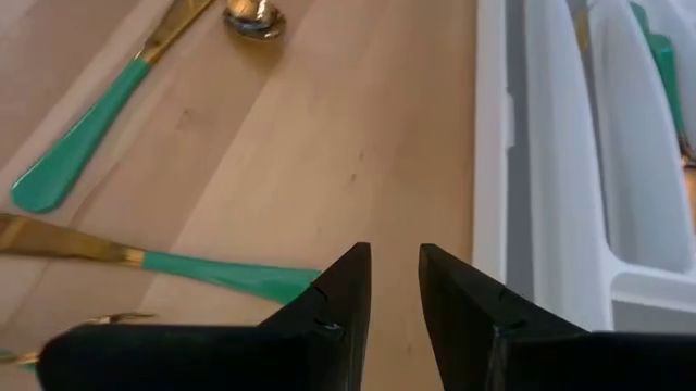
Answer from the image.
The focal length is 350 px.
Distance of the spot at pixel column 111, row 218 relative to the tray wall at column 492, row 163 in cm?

around 22.0 centimetres

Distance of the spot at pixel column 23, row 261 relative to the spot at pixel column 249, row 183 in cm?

around 11.2 centimetres

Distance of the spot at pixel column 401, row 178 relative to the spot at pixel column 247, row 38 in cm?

around 13.3 centimetres

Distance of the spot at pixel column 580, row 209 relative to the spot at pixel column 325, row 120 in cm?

around 15.9 centimetres

